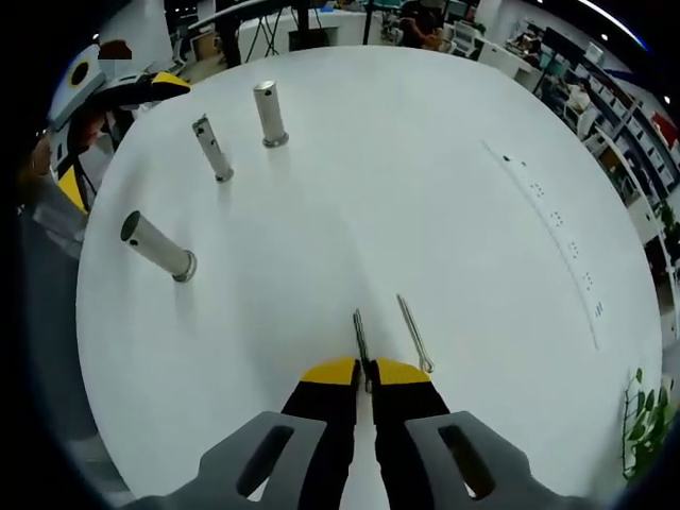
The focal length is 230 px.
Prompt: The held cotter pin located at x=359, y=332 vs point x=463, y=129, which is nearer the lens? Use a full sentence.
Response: Of the held cotter pin located at x=359, y=332 and point x=463, y=129, the lower depth value goes to the held cotter pin located at x=359, y=332.

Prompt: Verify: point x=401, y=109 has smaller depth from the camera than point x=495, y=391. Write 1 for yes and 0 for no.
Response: 0

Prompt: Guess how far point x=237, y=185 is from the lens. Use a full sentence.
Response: The distance from the camera to point x=237, y=185 comes out to 16.8 cm.

